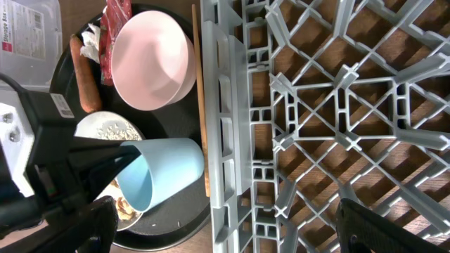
Judging from the image, the cup is about 10.0 cm long.
Measured from the camera, the carrot is 35.7 cm away.
Along the camera's viewing axis, the cup is 22.9 cm out.
The cup is roughly 6.7 cm across.
